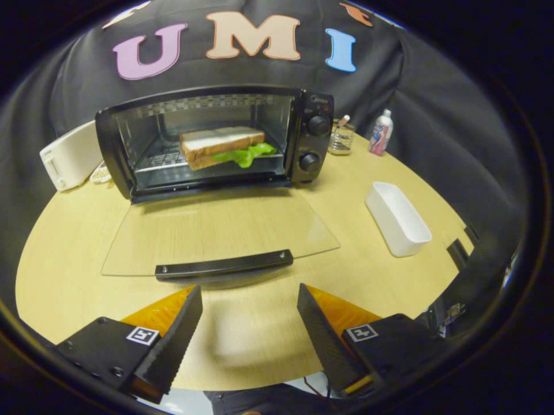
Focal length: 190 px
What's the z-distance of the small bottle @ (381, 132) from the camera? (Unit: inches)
Looking through the camera, the small bottle @ (381, 132) is about 20 in away.
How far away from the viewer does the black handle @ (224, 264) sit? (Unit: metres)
The black handle @ (224, 264) has a depth from the camera of 0.17 m.
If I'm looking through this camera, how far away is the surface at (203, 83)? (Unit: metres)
The surface at (203, 83) has a depth from the camera of 0.49 m.
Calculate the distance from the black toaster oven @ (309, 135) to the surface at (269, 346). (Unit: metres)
The real-world distance between the black toaster oven @ (309, 135) and the surface at (269, 346) is approximately 0.31 m.
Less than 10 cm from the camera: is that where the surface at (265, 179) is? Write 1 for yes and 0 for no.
0
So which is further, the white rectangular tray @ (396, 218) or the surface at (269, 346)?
Of the white rectangular tray @ (396, 218) and the surface at (269, 346), the one farther from the camera is the white rectangular tray @ (396, 218).
